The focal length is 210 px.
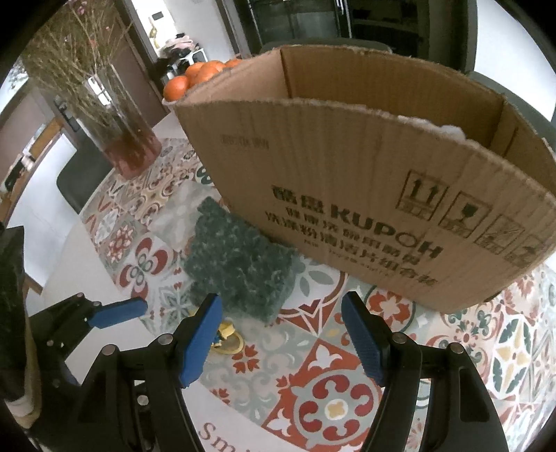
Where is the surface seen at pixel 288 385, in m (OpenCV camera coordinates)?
(0.006, 0.122, 0.149)

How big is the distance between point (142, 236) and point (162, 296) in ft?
0.37

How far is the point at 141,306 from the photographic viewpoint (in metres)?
0.15

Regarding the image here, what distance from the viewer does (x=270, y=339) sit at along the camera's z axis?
17.2cm

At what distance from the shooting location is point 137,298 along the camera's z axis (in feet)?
0.49

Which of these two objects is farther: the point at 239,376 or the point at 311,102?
the point at 239,376

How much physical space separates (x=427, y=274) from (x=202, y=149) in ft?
0.55

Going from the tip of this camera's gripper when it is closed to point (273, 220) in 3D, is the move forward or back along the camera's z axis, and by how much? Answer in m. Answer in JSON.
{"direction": "forward", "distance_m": 0.034}

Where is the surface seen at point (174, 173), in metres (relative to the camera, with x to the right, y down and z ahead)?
(-0.185, -0.115, 0.326)

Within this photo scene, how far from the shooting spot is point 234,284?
0.18 meters

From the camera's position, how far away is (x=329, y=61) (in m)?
0.15

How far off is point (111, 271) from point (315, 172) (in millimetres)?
332

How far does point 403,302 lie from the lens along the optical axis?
162 mm

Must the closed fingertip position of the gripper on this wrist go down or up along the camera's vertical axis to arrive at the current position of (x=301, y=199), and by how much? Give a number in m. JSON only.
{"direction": "up", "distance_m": 0.059}

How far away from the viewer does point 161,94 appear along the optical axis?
4.463ft

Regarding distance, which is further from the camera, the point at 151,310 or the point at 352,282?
the point at 151,310

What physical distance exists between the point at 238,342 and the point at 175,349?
111 mm

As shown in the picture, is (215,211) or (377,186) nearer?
(377,186)

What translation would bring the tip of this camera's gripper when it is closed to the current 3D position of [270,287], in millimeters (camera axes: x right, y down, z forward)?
(-9, 2, 40)

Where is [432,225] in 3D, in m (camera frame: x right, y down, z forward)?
(0.067, -0.006, 0.077)

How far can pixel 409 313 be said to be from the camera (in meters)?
0.15

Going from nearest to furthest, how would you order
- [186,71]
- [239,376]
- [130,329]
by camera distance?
[239,376], [130,329], [186,71]

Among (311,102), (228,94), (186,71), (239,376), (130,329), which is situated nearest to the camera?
(311,102)

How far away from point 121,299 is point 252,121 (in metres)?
0.28

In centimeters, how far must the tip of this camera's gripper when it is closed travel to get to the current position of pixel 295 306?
5.9

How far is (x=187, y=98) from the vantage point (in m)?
0.11

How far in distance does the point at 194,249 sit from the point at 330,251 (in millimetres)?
129
